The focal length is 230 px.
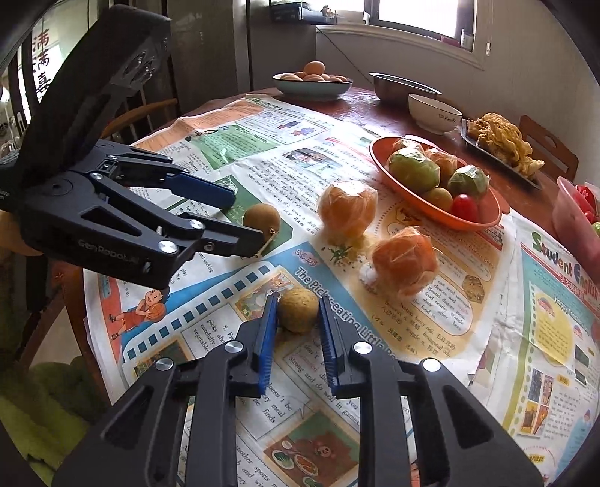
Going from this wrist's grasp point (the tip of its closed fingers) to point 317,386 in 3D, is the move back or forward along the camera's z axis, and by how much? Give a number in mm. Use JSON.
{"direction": "back", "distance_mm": 28}

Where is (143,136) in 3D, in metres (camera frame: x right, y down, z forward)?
(-1.101, -0.798, 1.236)

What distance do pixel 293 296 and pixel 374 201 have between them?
3.46 inches

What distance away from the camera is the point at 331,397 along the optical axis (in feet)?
0.318

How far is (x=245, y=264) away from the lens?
0.151 meters

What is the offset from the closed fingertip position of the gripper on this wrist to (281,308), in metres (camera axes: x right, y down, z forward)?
(-0.009, -0.006, -0.015)

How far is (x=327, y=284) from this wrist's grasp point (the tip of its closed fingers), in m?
0.026

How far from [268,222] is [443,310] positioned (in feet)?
0.431

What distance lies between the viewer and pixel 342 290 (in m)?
0.139

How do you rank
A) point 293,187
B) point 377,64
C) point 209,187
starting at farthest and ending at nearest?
point 377,64 → point 293,187 → point 209,187

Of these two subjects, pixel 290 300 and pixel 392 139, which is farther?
pixel 392 139

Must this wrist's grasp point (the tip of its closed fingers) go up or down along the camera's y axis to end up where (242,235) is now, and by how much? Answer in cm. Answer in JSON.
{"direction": "up", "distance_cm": 4.4}

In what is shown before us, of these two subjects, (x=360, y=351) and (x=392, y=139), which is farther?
(x=392, y=139)

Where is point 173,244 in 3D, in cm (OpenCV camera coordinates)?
(-4.8, -0.1, 8.0)

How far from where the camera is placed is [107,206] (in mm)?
70

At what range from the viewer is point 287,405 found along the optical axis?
0.094 meters

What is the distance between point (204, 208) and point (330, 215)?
0.364ft

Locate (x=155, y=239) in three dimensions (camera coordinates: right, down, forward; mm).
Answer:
(-54, -3, 76)

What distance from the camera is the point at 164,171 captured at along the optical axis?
142mm

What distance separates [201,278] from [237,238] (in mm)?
42

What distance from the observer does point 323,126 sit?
0.307 m

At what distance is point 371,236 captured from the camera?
16.8 cm

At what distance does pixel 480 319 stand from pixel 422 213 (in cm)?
10.6

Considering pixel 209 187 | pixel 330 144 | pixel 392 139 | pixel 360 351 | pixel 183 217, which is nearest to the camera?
pixel 360 351

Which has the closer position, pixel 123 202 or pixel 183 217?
pixel 123 202

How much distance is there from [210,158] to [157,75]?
4.111 ft

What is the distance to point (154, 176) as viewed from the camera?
13.8 cm
